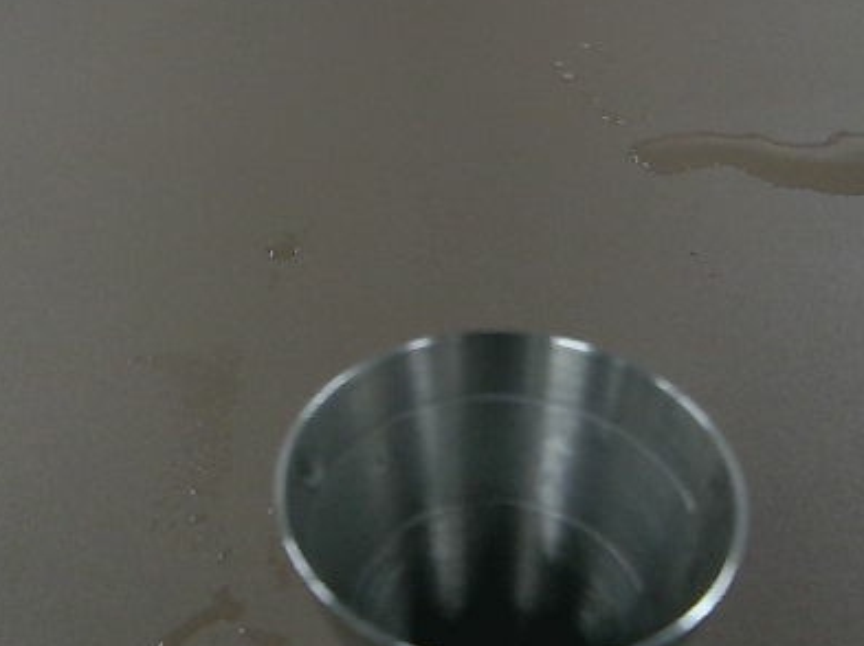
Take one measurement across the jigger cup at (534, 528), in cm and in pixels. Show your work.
Actual span ≈ 7.4 cm
Edge pixels: (282, 528), (746, 528)
Span in the image = 746 - 282 = 464 px
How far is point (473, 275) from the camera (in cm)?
31.3
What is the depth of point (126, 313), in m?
0.312
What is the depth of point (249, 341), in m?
0.300
